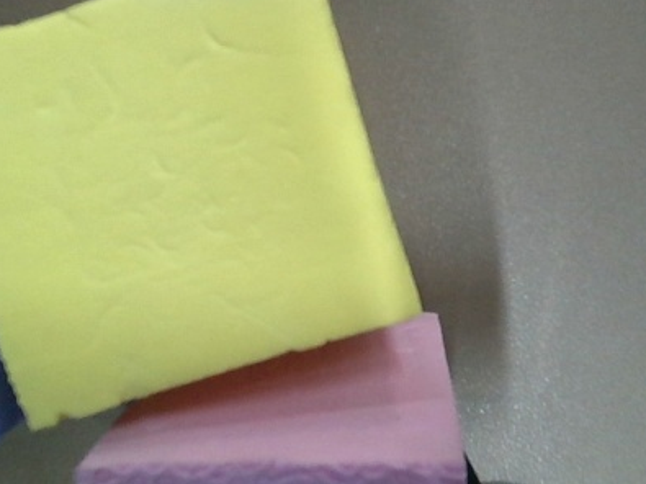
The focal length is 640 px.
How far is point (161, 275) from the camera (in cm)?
9.7
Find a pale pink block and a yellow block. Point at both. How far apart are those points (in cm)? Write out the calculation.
Pale pink block: pixel (296, 478), depth ~ 9.3 cm
Yellow block: pixel (148, 161), depth ~ 9.4 cm
Difference across the image ~ 5.2 cm
Depth difference = 9.4 - 9.3 = 0.1 cm
Total distance = sqrt(difference across the image**2 + depth difference**2) = sqrt(5.2**2 + 0.1**2) = 5.2 cm
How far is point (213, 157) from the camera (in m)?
0.09
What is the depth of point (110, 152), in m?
0.09
